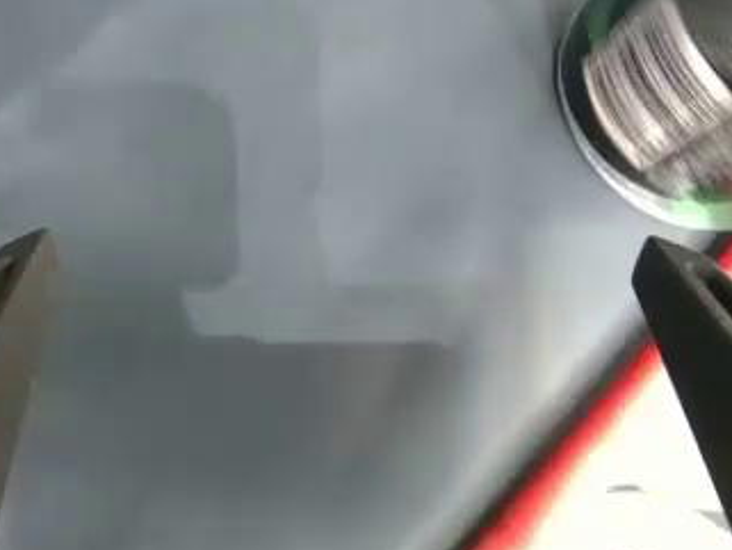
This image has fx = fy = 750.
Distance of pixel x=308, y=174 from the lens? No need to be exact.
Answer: 170 mm
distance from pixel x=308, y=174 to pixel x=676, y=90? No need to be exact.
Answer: 76 mm
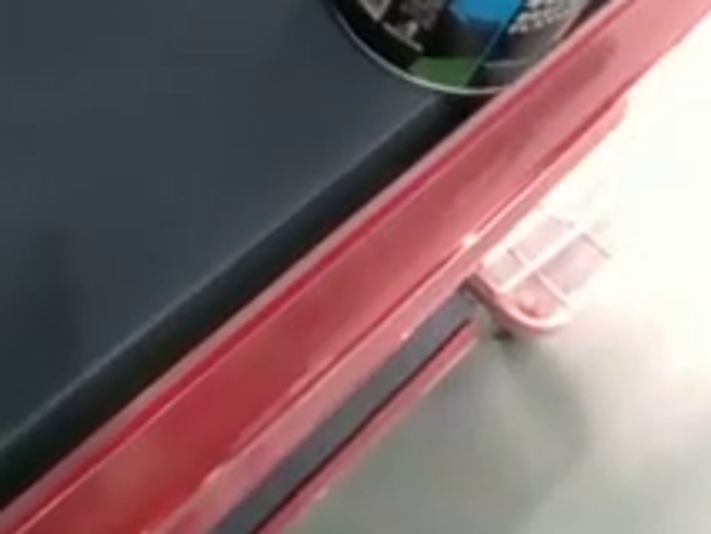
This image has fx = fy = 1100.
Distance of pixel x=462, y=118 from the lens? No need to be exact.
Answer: 293 mm
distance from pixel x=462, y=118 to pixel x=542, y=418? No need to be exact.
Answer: 1066 mm
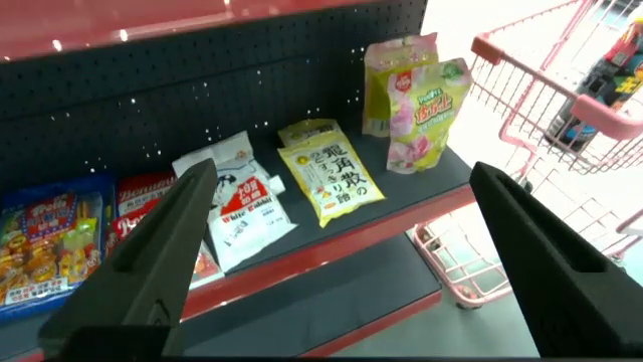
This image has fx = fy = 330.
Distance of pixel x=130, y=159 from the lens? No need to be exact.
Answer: 625 mm
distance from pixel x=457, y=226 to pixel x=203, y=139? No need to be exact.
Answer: 902 mm
